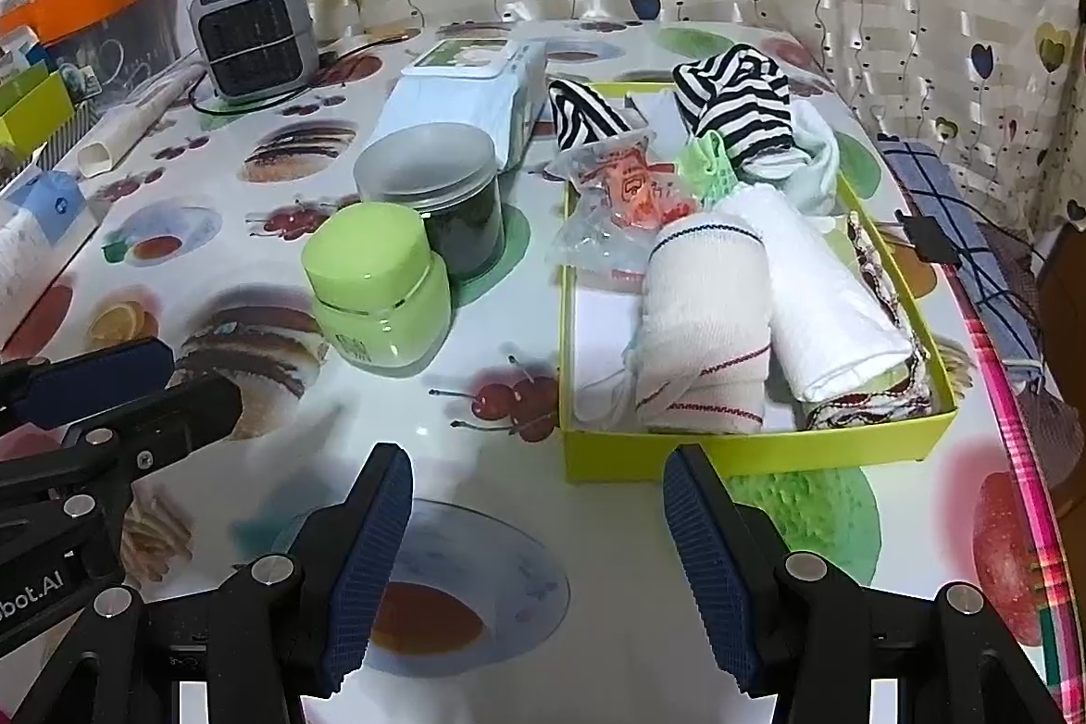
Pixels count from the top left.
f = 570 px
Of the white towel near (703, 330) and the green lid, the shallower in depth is the white towel.
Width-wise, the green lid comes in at 1.9 inches.
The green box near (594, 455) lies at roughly 7.4 inches from the camera.
